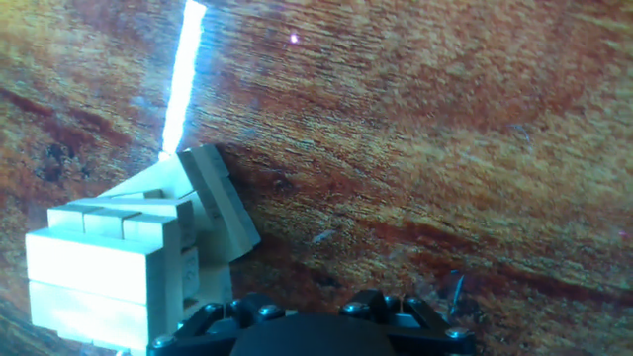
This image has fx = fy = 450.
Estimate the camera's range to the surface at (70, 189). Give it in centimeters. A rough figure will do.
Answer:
36 centimeters.
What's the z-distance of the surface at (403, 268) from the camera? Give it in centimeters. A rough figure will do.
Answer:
28 centimeters.
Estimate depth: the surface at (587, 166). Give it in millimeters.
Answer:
237 millimeters.
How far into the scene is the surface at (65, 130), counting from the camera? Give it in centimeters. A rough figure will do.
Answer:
35 centimeters.
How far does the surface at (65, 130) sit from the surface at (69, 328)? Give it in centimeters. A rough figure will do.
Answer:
18 centimeters.
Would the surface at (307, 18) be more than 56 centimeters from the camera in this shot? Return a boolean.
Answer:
False
